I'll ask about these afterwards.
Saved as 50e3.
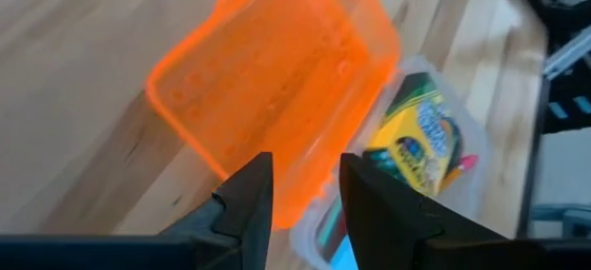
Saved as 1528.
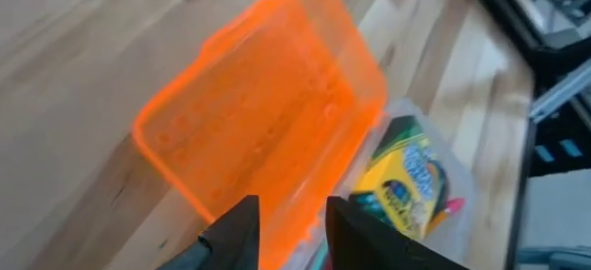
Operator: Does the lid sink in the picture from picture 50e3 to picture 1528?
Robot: yes
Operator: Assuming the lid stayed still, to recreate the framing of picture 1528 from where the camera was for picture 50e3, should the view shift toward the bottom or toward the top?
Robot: toward the top
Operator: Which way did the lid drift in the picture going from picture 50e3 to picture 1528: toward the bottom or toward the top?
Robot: toward the bottom
